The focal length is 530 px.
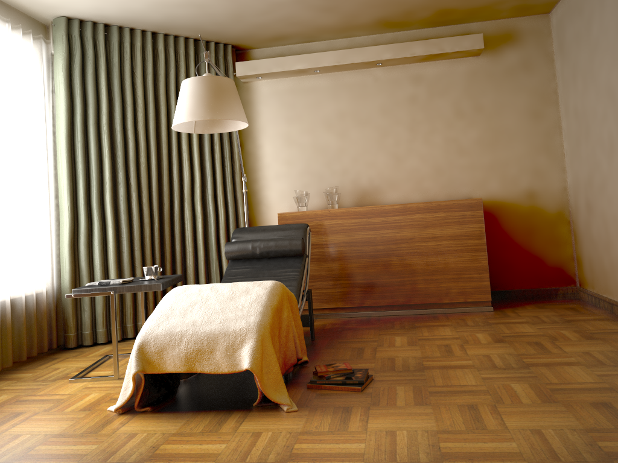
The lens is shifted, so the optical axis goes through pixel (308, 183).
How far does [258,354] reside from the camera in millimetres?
2303

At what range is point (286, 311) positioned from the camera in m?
2.76

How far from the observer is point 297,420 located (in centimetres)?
220

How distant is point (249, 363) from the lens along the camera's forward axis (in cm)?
227

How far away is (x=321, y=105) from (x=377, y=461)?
3573mm

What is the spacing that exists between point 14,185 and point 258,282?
1901 mm

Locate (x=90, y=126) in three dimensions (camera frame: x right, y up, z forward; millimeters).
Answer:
(-1668, 433, 4064)

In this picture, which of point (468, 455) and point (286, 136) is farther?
point (286, 136)

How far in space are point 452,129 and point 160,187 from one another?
259 cm

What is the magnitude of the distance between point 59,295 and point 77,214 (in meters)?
0.60

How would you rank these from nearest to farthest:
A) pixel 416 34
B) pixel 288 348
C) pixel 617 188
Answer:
pixel 288 348 → pixel 617 188 → pixel 416 34

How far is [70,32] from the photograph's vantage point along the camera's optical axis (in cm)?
406

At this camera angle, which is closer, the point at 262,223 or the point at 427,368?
the point at 427,368

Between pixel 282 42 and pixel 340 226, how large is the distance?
1817 mm

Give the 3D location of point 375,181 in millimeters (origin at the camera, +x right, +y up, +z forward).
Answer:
(599, 22, 4830)

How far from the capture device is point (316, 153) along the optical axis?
16.2 feet

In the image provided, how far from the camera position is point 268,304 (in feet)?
8.39

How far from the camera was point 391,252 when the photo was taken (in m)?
4.34

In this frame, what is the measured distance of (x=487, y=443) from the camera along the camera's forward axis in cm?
186

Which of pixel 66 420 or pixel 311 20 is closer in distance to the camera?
pixel 66 420

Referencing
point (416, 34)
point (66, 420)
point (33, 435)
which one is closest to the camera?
point (33, 435)

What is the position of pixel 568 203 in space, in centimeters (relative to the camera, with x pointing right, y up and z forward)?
(222, -17, 456)

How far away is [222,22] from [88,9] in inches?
39.9
